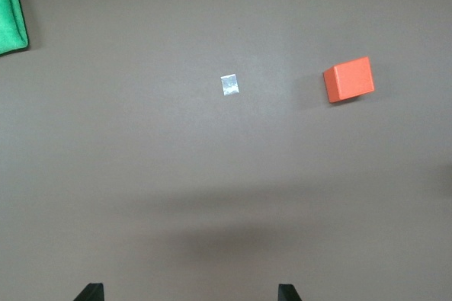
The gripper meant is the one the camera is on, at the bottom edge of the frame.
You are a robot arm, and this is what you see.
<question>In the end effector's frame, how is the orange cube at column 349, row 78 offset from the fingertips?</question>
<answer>It's 0.207 m to the right, 0.182 m up and 0.269 m forward.</answer>
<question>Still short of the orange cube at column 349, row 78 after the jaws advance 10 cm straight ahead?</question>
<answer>Yes.</answer>
